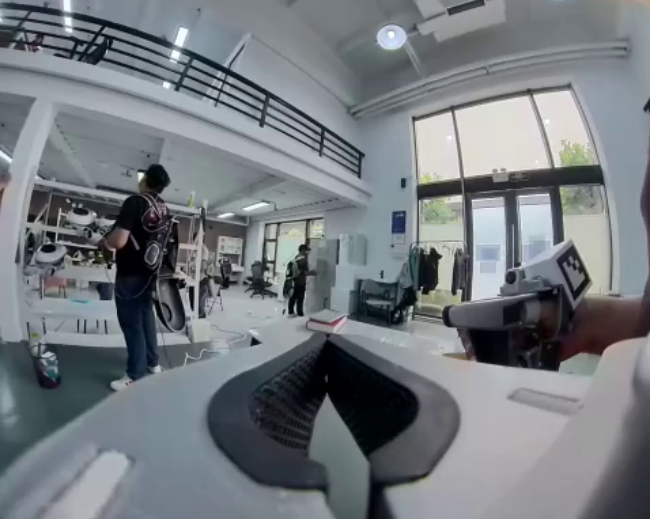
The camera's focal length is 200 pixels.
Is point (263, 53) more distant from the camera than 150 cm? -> yes
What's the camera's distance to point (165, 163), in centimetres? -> approx. 283.6 cm
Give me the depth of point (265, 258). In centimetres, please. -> approx. 635.4 cm
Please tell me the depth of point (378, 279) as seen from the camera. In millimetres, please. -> approx. 4061 mm
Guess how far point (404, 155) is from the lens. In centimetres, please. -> approx. 381.8 cm
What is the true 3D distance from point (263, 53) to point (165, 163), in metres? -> approx. 2.653 m
